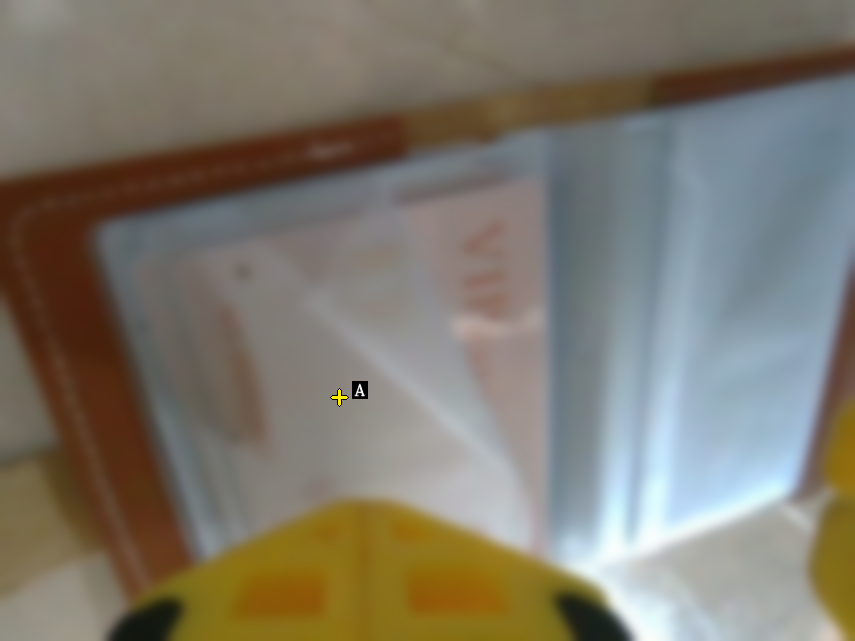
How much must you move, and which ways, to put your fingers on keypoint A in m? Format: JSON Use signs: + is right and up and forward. {"right_m": -0.004, "up_m": 0.020, "forward_m": 0.009}
